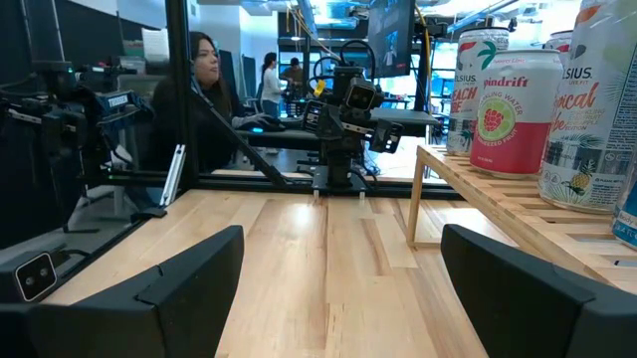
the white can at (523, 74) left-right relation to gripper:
right
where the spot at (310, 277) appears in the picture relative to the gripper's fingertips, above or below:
below
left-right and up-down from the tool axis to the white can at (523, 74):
7 inches right; 2 inches up
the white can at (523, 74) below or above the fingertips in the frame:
above
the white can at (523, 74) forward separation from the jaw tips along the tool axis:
8 inches
